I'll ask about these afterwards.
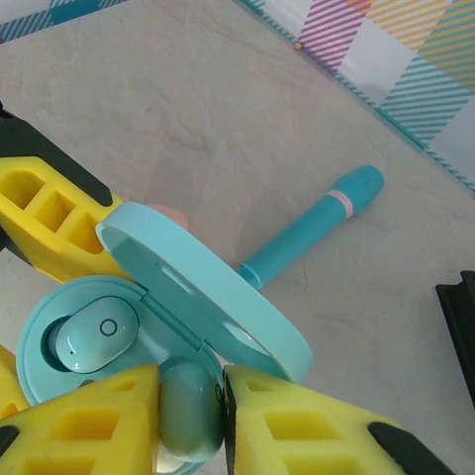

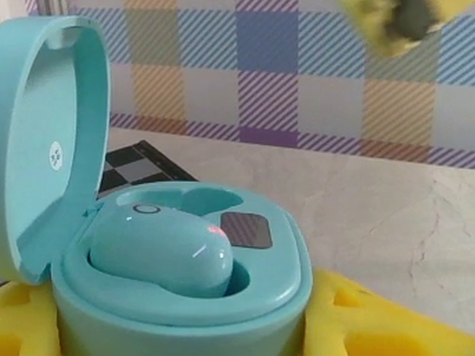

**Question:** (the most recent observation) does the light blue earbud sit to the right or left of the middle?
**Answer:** left

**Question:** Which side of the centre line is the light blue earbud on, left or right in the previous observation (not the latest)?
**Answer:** left

